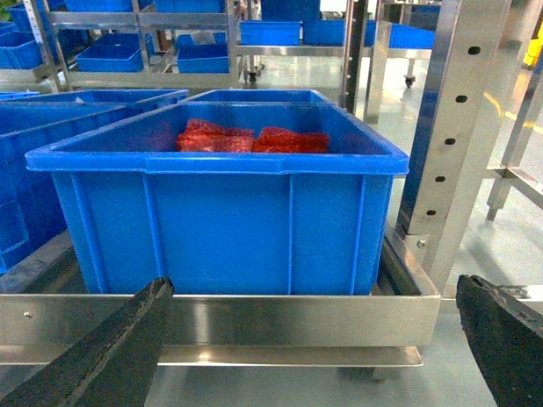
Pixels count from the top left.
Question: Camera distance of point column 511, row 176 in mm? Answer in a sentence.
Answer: Point column 511, row 176 sits 1080 millimetres from the camera.

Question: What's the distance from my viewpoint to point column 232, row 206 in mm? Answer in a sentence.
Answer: The camera is separated from point column 232, row 206 by 334 millimetres.

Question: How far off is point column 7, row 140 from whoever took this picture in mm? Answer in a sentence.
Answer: From the viewpoint of this photo, point column 7, row 140 is 426 millimetres away.

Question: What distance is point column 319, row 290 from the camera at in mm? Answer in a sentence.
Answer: The camera sees point column 319, row 290 at a depth of 377 millimetres.

